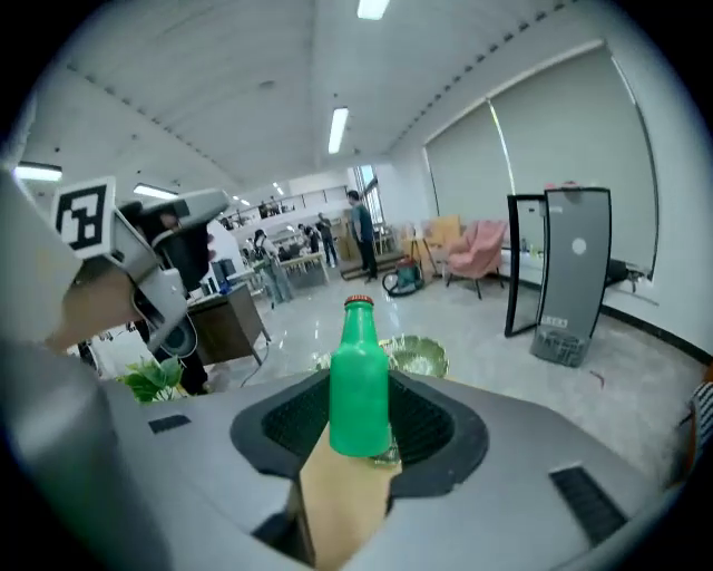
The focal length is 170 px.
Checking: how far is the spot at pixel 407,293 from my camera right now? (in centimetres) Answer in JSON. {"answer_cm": 238.2}
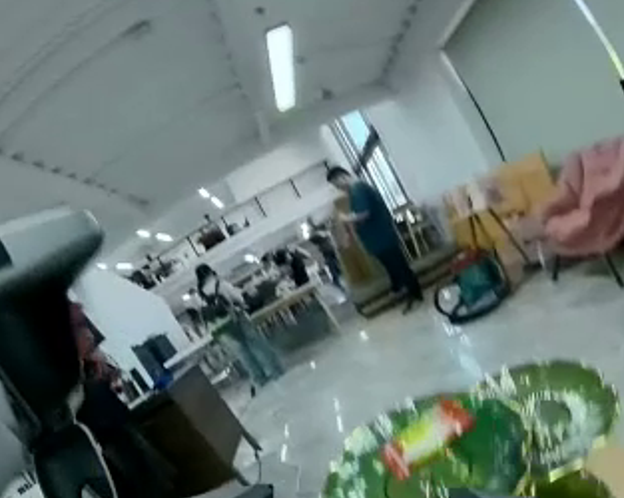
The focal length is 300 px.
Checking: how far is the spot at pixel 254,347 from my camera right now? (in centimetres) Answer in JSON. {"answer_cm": 331.1}
